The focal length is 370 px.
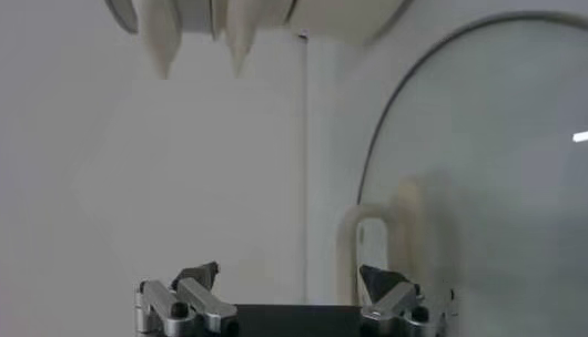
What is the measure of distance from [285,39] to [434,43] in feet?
1.253

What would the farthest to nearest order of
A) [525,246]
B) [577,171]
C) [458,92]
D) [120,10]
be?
[120,10] > [458,92] > [525,246] > [577,171]

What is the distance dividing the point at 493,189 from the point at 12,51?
0.587 meters

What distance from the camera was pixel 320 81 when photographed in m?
0.512

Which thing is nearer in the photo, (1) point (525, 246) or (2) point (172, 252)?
(1) point (525, 246)

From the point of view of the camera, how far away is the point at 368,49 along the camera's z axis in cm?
35.6

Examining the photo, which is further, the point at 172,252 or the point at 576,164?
the point at 172,252

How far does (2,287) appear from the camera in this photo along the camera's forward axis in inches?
17.31

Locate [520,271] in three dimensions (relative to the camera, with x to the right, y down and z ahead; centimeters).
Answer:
(11.3, 5.1, 18.5)

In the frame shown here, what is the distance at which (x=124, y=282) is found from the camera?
487 mm

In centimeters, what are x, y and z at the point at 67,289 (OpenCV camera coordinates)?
(-30.3, 16.2, 46.3)

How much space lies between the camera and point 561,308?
164mm

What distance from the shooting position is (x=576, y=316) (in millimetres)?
159

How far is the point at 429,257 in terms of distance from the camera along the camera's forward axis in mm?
272

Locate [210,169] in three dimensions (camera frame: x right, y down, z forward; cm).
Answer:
(-12.6, 0.1, 54.3)

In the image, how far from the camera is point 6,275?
44.2 cm

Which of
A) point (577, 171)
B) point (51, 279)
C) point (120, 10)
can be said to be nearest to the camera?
point (577, 171)

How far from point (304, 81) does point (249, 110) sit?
0.103 metres

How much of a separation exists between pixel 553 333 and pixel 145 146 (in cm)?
49.4

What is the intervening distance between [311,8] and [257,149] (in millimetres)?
311

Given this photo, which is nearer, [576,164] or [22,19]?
[576,164]

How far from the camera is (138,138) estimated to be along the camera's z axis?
0.516 metres
